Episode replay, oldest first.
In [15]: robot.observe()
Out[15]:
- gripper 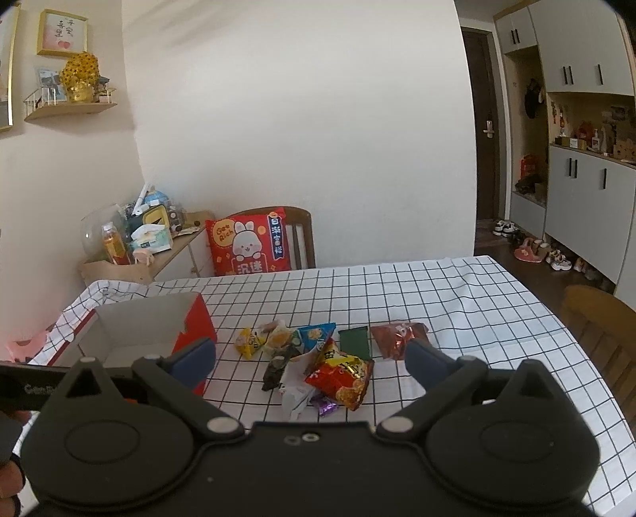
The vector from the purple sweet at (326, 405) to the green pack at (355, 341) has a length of 13.9 centimetres.
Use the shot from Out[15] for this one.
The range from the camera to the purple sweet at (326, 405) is 36.9 centimetres.
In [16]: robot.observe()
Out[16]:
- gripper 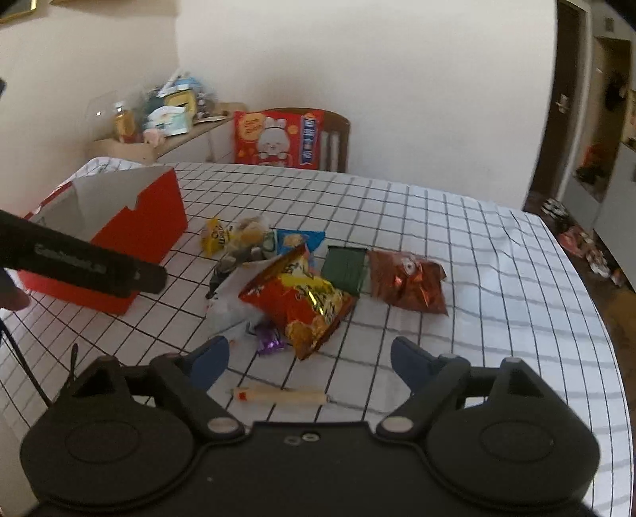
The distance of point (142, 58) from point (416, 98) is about 110.0 centimetres.
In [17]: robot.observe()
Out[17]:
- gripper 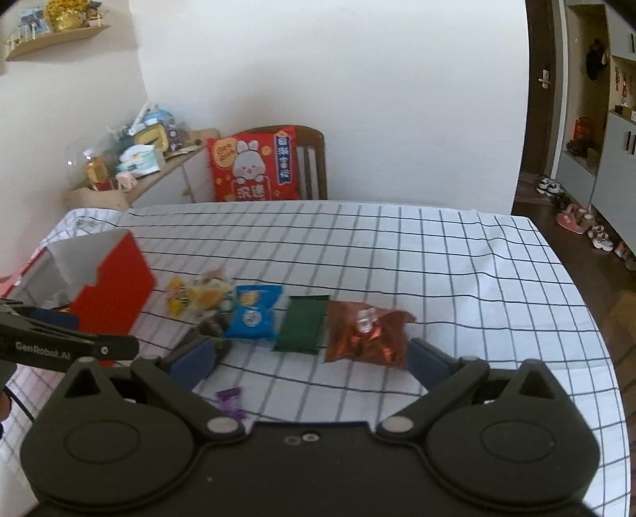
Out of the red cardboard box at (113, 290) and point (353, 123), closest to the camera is the red cardboard box at (113, 290).
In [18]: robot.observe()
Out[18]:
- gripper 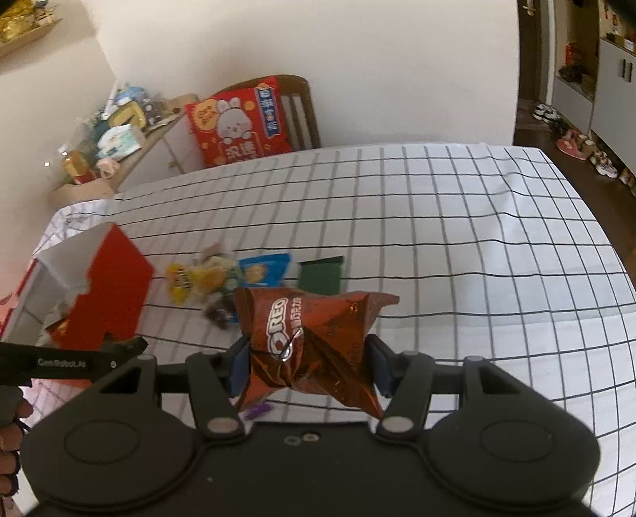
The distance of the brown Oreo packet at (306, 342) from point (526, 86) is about 303.3 centimetres.
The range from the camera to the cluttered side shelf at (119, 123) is 78.5 centimetres.
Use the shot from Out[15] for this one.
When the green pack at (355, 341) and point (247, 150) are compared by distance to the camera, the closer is the green pack at (355, 341).
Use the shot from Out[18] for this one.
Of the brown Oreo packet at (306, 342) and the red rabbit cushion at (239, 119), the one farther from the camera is the red rabbit cushion.
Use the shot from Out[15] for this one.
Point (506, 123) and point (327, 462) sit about 318.9 centimetres from each other.
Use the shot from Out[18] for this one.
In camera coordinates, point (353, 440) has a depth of 5.3 centimetres.
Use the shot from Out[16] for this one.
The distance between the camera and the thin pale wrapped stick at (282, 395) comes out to 23.9 centimetres.
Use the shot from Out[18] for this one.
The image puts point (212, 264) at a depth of 34.0 centimetres.
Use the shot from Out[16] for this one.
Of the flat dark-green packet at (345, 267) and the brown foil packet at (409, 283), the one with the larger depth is the flat dark-green packet.
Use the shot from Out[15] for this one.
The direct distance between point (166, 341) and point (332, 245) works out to 96.3 centimetres.
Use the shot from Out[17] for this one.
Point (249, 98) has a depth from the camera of 101.2 centimetres.
